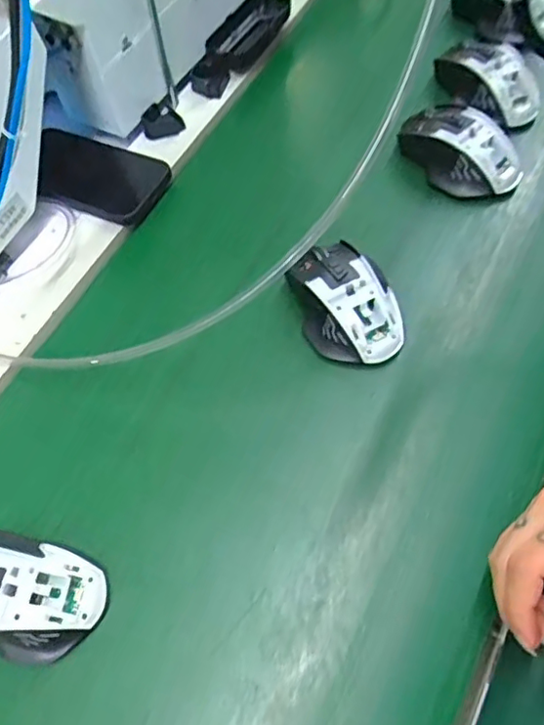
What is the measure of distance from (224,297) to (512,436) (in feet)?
2.480

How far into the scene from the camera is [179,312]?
1.097m

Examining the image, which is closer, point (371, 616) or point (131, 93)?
point (371, 616)

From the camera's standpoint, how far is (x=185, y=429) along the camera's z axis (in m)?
0.466

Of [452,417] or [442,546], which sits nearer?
[442,546]

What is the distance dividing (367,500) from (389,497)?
15 mm

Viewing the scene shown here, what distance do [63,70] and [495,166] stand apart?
410 mm

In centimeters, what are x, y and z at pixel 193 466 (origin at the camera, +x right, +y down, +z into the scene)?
(-6.1, 8.2, 44.4)

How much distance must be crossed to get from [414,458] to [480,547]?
7.5 centimetres

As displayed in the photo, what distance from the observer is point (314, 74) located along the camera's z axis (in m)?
0.837

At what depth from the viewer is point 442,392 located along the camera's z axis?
0.453 metres

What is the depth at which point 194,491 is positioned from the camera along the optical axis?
432mm

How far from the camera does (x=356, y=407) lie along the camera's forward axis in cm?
44.4

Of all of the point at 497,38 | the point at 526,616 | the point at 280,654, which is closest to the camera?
the point at 526,616

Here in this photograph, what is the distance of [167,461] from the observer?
17.81 inches

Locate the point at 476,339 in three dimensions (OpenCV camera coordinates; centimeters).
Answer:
(16.4, -1.7, 47.5)

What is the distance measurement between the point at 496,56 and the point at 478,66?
2.1 cm

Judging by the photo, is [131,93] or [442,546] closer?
[442,546]

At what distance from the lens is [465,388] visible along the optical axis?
17.95 inches

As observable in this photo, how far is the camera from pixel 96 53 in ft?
1.719

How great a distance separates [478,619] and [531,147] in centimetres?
44.5

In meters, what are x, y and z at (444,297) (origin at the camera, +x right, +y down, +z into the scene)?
(0.143, -0.052, 0.490)

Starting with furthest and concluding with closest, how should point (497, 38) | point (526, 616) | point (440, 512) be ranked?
point (497, 38)
point (440, 512)
point (526, 616)
